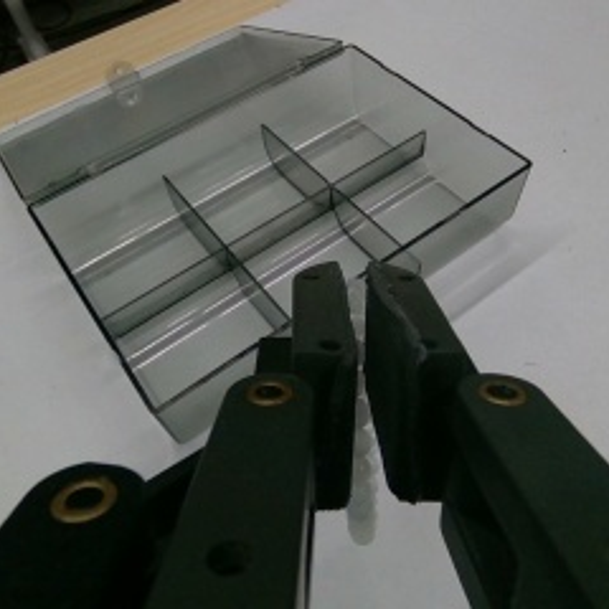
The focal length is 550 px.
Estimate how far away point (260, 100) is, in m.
0.280
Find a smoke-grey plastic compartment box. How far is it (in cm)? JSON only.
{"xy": [260, 158], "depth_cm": 30.0}
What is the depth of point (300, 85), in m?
0.287
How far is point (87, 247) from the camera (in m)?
0.274
